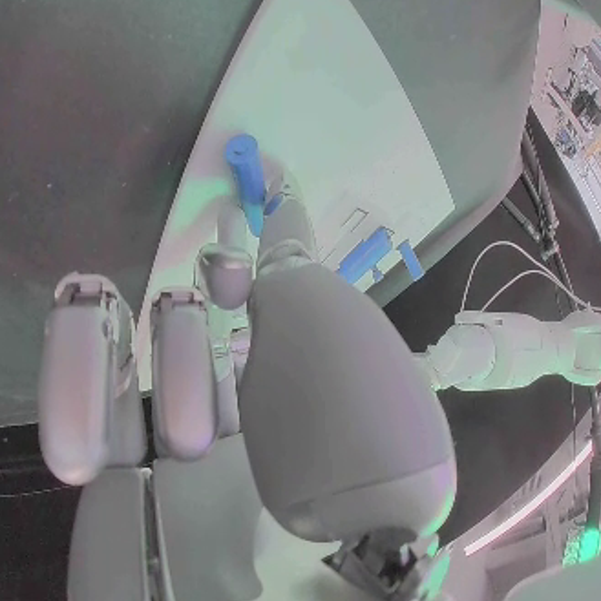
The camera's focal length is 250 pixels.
Range to point (395, 73), in meters?
Maybe 0.104 m.

Depth reading at point (404, 72), in meters?
Roughly 0.106 m.

Point (404, 72) from point (397, 185), distance, in meters?
Somewhere around 0.092 m.

How do point (379, 97) and point (435, 238) compare, which is closer to the camera?
It looks like point (379, 97) is nearer.

Report the depth value at point (397, 185). Answer in meters.
Looks like 0.192 m.

the depth at point (192, 39), in meters?
0.060 m from the camera.

what is distance of point (254, 97) to the camera
Answer in meters.
0.086 m from the camera.

